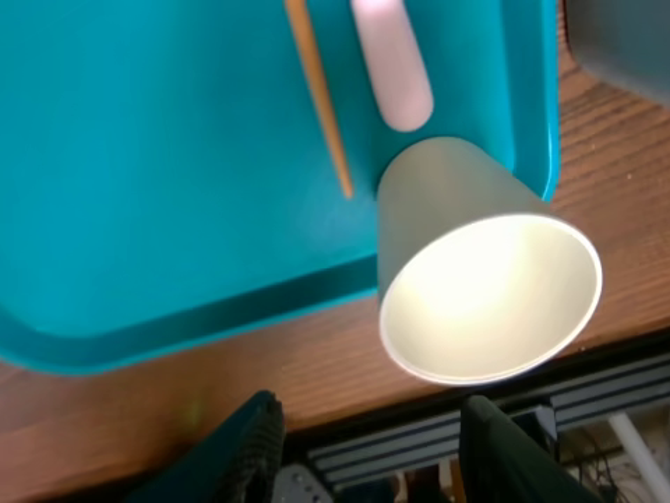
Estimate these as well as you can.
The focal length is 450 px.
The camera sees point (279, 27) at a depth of 17.1 cm.
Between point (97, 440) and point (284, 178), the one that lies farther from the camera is point (97, 440).
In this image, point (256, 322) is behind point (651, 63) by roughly 11.2 cm.
